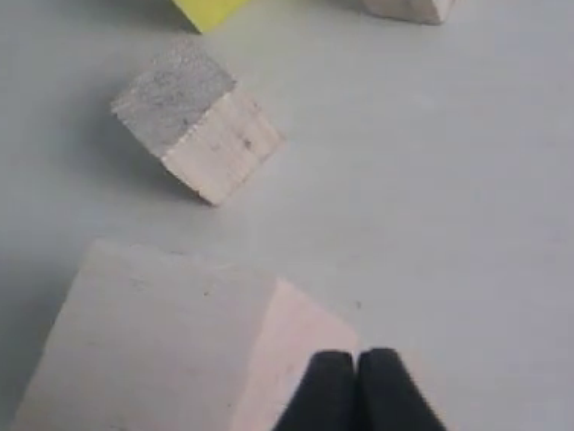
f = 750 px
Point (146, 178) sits 39.1 cm from the camera.
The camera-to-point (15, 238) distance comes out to 41.1 cm.
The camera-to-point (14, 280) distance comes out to 39.9 cm.
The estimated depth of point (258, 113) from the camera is 33.8 cm.
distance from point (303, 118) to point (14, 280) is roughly 17.1 cm
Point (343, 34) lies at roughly 37.8 cm from the camera.
